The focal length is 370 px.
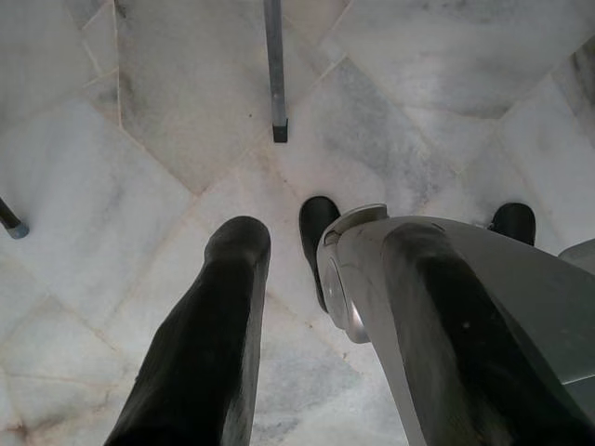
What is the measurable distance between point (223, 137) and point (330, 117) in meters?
0.172

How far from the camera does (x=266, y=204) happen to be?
23.41 inches

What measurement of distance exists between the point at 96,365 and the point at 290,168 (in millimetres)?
459

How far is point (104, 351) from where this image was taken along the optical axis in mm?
608

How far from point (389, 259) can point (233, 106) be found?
21.12 inches

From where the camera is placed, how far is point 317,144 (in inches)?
23.23

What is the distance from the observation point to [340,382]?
2.013 feet

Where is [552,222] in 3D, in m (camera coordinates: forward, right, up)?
(0.602, 0.419, 0.003)

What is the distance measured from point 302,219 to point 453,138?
0.276 m

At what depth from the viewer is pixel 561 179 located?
23.52 inches

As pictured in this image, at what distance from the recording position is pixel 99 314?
0.604 m

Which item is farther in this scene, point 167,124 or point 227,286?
point 167,124

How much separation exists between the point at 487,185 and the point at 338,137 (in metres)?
0.255

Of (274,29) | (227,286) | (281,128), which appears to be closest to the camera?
(227,286)

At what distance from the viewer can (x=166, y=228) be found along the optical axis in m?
0.595

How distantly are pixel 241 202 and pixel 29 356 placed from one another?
0.439 meters

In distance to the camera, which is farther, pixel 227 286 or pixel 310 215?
pixel 310 215

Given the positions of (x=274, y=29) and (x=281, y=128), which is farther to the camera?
(x=281, y=128)

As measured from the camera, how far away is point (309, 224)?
1.911 feet

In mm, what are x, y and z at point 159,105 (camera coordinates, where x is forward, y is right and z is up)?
(581, -219, 188)

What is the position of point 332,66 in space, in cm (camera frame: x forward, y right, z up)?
(58.2, 5.4, 24.9)

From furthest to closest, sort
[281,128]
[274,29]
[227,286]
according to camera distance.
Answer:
[281,128] → [274,29] → [227,286]

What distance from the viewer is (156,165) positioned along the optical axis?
0.588 metres
